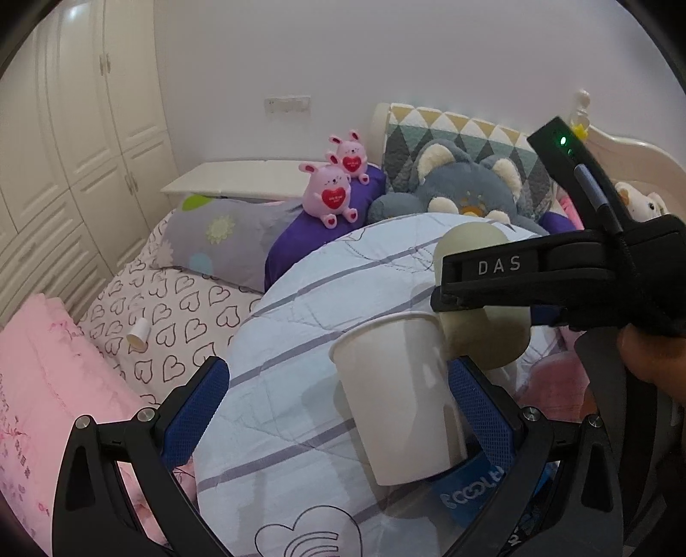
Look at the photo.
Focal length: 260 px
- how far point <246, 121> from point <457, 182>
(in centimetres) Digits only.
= 107.0
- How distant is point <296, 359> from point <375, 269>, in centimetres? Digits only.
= 12.6
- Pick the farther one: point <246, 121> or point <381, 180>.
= point <246, 121>
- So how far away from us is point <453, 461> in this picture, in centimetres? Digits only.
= 9.6
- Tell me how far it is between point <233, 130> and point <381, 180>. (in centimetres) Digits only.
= 92.1
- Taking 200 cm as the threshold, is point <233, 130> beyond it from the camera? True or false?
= False.
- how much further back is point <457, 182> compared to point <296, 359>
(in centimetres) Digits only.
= 51.2
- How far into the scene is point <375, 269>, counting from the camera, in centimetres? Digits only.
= 27.0
